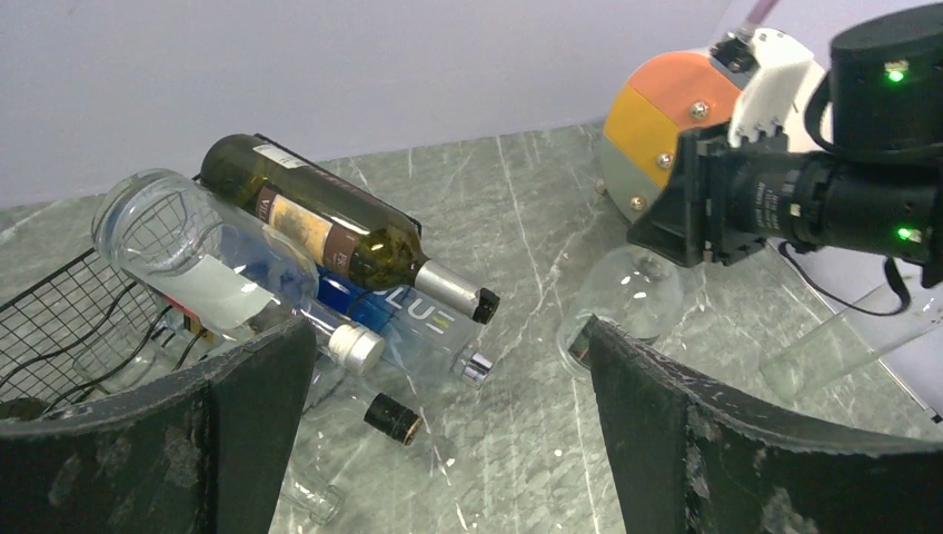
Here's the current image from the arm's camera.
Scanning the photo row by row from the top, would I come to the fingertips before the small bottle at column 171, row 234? No.
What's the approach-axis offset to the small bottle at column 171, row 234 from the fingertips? 177 millimeters from the fingertips.
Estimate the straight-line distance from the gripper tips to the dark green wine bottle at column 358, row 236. 268 millimeters from the fingertips.
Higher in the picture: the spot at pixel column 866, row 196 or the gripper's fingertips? In the picture, the spot at pixel column 866, row 196 appears higher than the gripper's fingertips.
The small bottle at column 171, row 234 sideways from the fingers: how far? Roughly 232 millimeters left for the small bottle at column 171, row 234.
